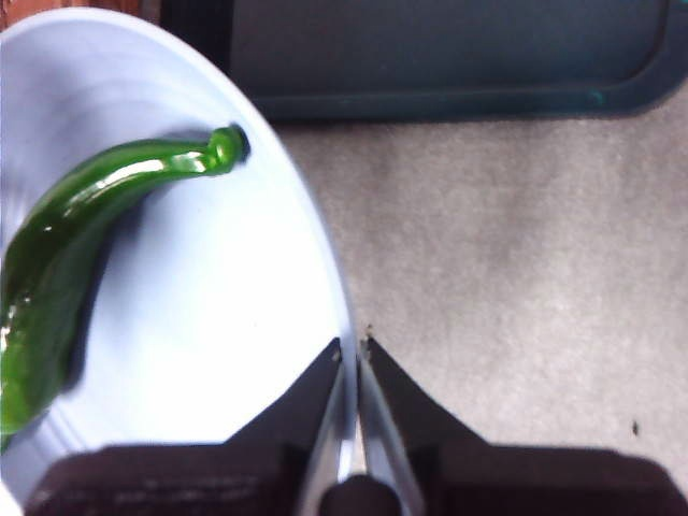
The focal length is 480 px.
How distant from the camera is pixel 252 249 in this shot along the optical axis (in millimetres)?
153

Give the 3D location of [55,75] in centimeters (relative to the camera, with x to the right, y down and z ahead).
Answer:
(-9.5, -5.8, 15.6)

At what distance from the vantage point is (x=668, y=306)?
0.180m

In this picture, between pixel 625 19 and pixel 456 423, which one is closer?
pixel 456 423

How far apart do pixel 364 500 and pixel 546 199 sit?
0.161 m

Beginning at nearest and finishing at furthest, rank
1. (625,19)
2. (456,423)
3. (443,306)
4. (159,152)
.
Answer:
1. (456,423)
2. (159,152)
3. (625,19)
4. (443,306)

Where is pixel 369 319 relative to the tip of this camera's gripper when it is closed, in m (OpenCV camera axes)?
(0.007, 0.002, 0.115)

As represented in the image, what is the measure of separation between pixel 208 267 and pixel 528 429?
0.147 m

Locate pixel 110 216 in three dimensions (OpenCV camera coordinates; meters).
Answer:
(-0.085, -0.014, 0.170)

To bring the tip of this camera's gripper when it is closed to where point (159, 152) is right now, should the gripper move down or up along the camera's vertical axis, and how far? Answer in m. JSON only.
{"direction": "up", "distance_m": 0.062}

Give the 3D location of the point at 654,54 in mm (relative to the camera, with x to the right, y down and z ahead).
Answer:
(109, -73, 175)

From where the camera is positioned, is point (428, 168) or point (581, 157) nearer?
point (581, 157)

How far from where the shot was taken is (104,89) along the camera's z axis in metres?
0.156

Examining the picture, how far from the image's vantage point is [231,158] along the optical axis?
0.465 feet

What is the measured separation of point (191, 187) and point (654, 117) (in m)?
0.168

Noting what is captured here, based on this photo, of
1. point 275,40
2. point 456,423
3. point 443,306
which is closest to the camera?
point 456,423

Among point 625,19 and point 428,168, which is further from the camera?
point 428,168

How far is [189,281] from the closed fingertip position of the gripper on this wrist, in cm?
7.6

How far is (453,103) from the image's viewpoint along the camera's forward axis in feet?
0.686

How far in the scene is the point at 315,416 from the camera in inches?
3.46

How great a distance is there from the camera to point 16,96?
6.38 inches

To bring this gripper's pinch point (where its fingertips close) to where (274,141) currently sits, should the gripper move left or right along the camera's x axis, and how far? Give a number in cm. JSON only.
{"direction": "left", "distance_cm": 2.0}

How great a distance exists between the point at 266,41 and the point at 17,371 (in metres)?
0.189

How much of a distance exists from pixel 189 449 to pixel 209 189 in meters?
0.112

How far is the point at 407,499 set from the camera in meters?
0.076

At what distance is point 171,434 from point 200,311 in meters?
0.051

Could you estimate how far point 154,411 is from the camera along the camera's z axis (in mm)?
183
